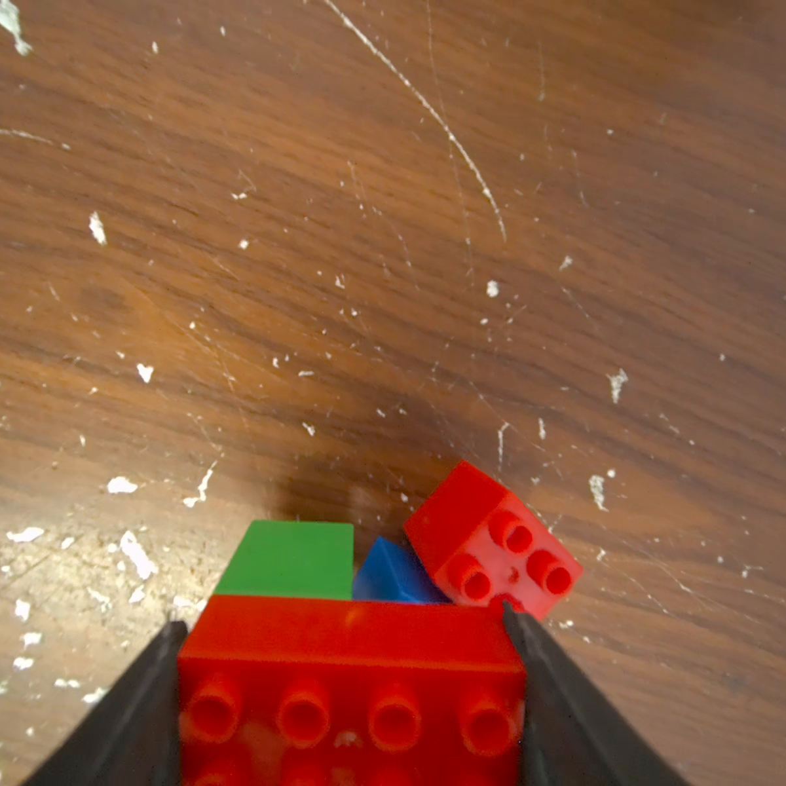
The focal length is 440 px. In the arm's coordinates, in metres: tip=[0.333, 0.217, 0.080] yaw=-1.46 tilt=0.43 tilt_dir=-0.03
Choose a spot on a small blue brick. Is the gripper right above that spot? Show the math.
Small blue brick: at (394, 580)
Spot straight below the gripper: (336, 648)
Gap right in the image ~ 0.018 m
Gap up in the image ~ 0.001 m
Image right, in the arm's axes = (cos(yaw), sin(yaw)) = (cos(-1.46), sin(-1.46)) = (0.111, -0.994)
Image up, in the arm's axes = (-sin(yaw), cos(yaw)) = (0.994, 0.111)
Move = gap right * image right + gap up * image up = 0.018 * (0.111, -0.994) + 0.001 * (0.994, 0.111) = (0.003, -0.018) m
New position = tip + move = (0.333, 0.217) + (0.003, -0.018) = (0.336, 0.199) m
Distance to move = sqrt(0.003**2 + (-0.018)**2) = 0.018 m
Lined up (within 0.02 m)? 0.018 < 0.02, so yes
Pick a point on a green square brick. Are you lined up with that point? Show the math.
Green square brick: at (294, 558)
Spot straight below the gripper: (336, 648)
Gap right in the image ~ -0.010 m
Gap up in the image ~ 0.010 m
Image right, in the arm's axes = (cos(yaw), sin(yaw)) = (cos(-1.46), sin(-1.46)) = (0.111, -0.994)
Image up, in the arm's axes = (-sin(yaw), cos(yaw)) = (0.994, 0.111)
Move = gap right * image right + gap up * image up = -0.010 * (0.111, -0.994) + 0.010 * (0.994, 0.111) = (0.009, 0.011) m
New position = tip + move = (0.333, 0.217) + (0.009, 0.011) = (0.342, 0.228) m
Distance to move = sqrt(0.009**2 + 0.011**2) = 0.014 m
Lined up (within 0.02 m)? 0.014 < 0.02, so yes
